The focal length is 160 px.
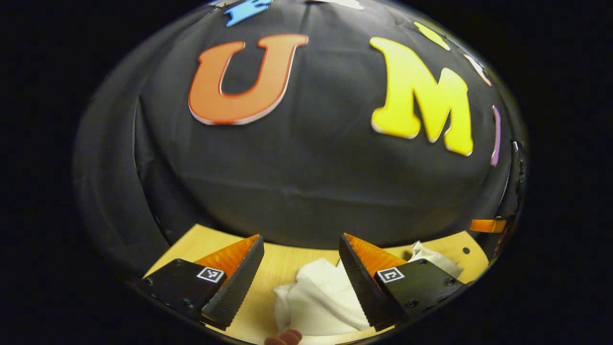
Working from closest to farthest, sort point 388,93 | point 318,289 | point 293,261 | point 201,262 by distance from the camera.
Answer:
point 201,262 → point 318,289 → point 388,93 → point 293,261

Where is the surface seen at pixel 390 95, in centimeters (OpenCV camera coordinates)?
(17.9, -19.2, 24.8)

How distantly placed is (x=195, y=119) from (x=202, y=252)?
0.365 m

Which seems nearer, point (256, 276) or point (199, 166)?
point (256, 276)

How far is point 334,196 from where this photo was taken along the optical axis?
324mm

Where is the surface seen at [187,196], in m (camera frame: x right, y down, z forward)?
(-0.352, 0.071, 0.351)

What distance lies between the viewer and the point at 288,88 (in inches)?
10.28

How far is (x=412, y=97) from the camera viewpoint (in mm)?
243

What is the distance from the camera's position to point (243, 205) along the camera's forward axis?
343mm

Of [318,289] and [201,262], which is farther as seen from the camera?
[318,289]

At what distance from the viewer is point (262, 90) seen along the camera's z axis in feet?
0.873

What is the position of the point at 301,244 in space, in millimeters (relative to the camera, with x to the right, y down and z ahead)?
(-12, 210, 373)

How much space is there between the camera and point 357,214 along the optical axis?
33.7cm

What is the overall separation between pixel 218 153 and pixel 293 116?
190mm

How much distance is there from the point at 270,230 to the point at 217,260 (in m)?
0.296

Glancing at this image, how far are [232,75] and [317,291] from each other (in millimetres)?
541

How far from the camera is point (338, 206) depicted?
13.05 inches

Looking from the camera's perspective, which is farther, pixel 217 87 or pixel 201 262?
pixel 217 87

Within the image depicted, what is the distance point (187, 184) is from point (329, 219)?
0.393m

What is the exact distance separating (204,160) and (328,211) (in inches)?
12.76

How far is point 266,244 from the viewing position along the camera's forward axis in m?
0.342

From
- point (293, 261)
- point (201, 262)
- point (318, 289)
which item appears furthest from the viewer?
point (293, 261)

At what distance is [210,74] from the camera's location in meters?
0.248
